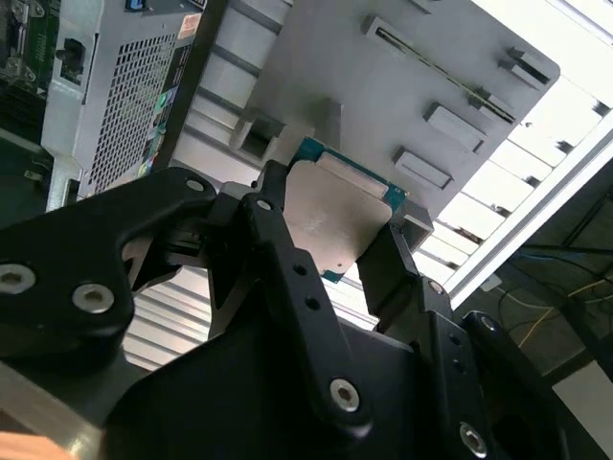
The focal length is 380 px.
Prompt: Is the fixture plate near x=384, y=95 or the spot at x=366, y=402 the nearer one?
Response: spot at x=366, y=402

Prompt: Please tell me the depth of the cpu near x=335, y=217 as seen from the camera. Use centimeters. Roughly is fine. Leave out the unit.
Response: 14

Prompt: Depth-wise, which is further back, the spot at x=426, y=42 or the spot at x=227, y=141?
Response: spot at x=227, y=141

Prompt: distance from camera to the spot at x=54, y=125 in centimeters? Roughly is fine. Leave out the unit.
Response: 19

